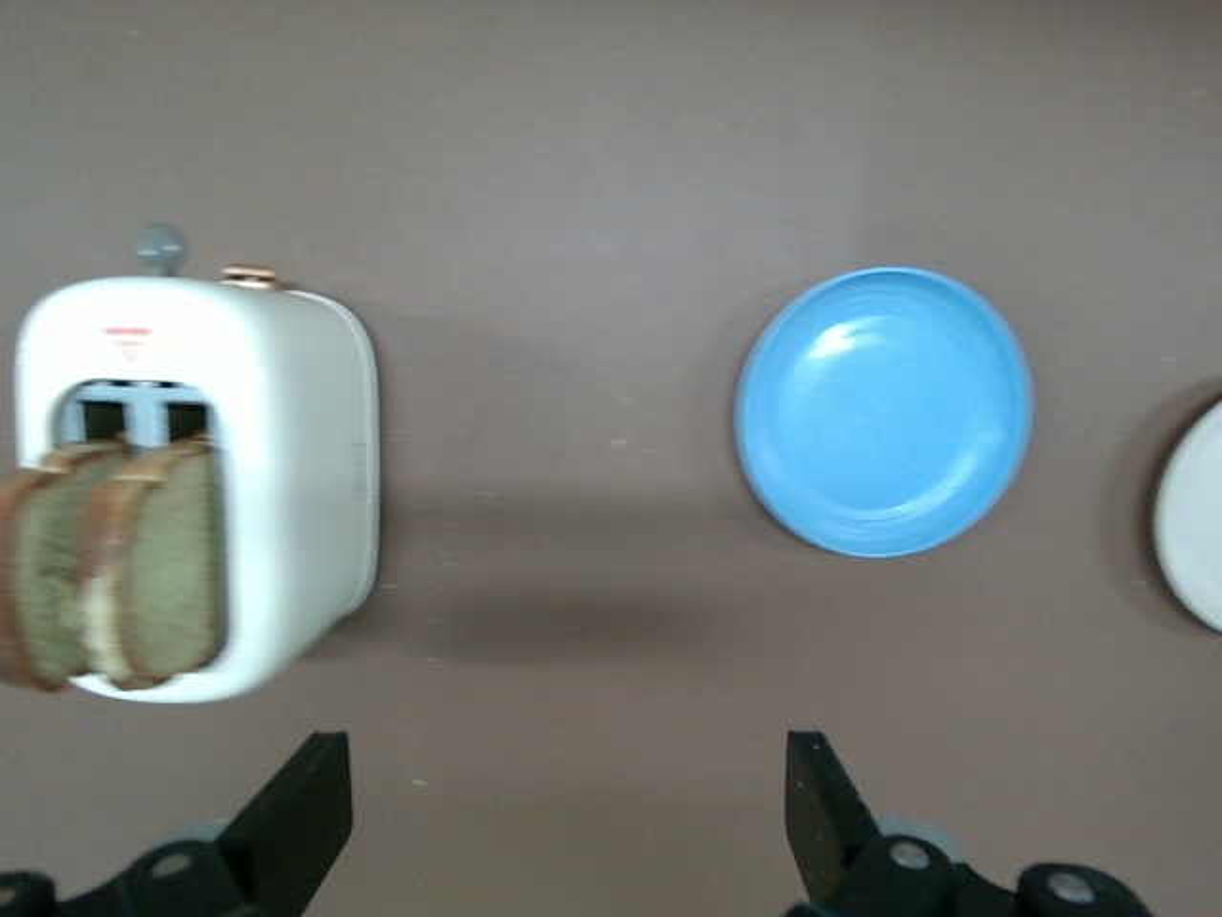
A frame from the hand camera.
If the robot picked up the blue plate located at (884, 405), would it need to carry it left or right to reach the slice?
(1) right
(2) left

(2)

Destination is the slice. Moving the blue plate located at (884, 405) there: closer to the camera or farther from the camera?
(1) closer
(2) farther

(1)

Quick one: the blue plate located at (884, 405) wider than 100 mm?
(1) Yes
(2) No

(1)

